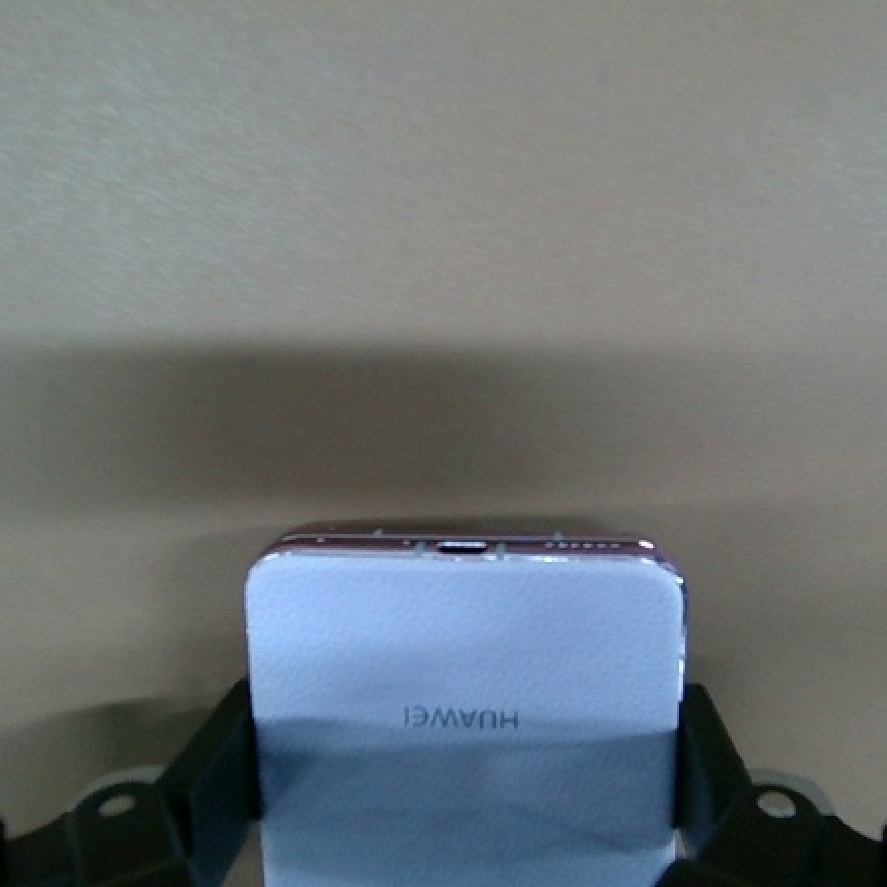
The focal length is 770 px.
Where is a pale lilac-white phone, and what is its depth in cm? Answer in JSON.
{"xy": [465, 697], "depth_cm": 13.1}
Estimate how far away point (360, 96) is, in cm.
13.7
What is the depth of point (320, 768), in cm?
13.3
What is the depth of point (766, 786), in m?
0.111
